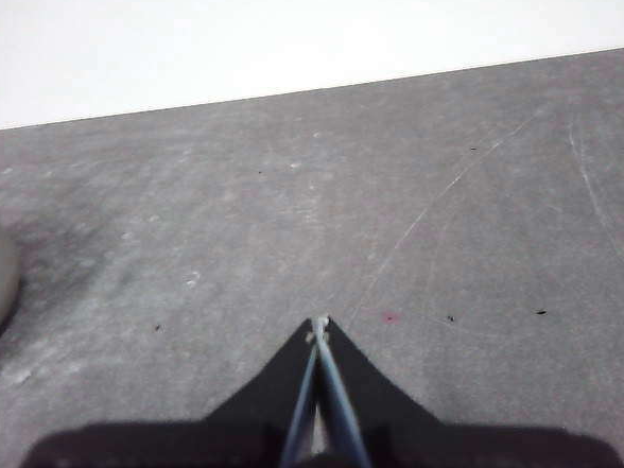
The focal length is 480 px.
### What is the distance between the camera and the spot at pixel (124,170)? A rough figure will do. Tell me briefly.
Roughly 0.58 metres from the viewpoint.

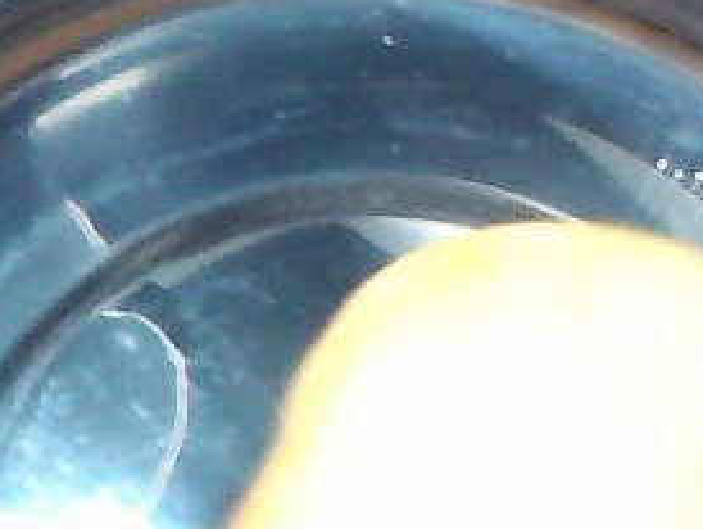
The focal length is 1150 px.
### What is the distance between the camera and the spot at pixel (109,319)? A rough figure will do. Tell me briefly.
Roughly 0.17 metres from the viewpoint.

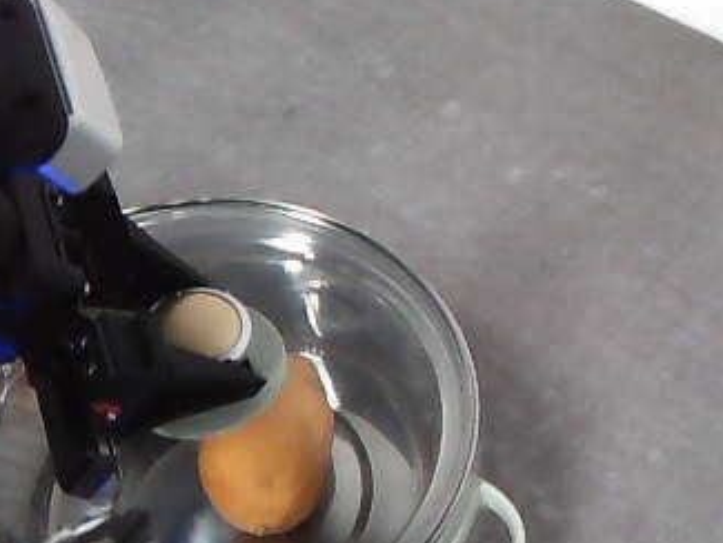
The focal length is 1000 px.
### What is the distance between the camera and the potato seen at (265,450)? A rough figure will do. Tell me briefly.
Roughly 0.48 metres from the viewpoint.

